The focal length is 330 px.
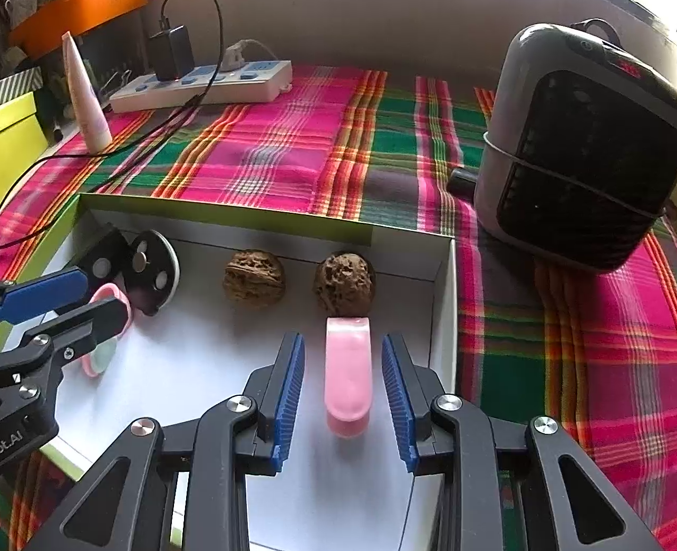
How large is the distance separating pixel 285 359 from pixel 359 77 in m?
0.356

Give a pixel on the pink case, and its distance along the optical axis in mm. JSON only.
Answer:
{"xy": [347, 375], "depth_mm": 115}

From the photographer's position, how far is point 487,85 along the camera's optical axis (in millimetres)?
349

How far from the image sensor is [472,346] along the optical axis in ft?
0.477

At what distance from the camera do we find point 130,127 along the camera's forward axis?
0.296 m

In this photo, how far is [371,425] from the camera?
0.125 m

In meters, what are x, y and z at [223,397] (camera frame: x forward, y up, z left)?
(0.132, -0.055, 0.051)

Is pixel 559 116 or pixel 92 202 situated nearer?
pixel 559 116

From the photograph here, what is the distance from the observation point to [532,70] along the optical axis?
0.102 metres

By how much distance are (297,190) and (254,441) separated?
0.169 m

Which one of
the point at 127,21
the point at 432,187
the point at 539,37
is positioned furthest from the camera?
the point at 127,21

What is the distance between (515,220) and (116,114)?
47.8cm

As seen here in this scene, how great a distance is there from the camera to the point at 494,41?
0.323 m

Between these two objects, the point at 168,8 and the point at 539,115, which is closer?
the point at 539,115

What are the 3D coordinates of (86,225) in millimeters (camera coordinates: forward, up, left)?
(178, 33, 180)

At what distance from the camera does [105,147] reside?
269 millimetres

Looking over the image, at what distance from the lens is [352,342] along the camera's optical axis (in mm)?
124

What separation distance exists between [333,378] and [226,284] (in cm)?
6.6
